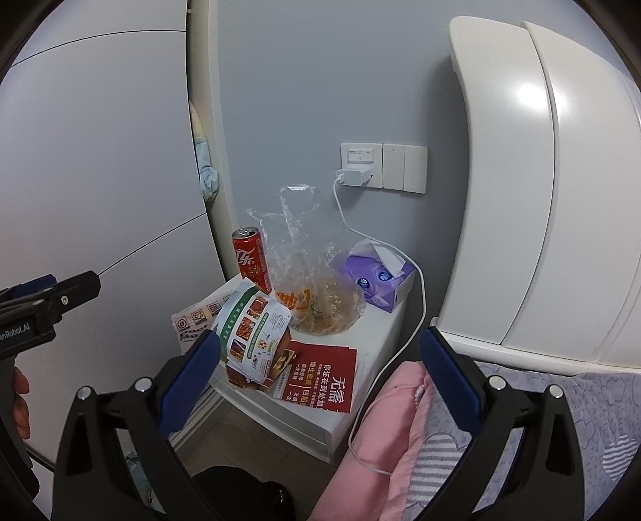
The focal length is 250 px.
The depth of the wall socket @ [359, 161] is 43.9 cm.
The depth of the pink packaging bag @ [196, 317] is 45.7 cm.
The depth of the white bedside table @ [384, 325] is 41.7 cm.
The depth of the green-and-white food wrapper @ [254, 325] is 38.1 cm.
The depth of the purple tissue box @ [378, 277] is 43.5 cm.
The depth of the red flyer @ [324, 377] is 33.4 cm.
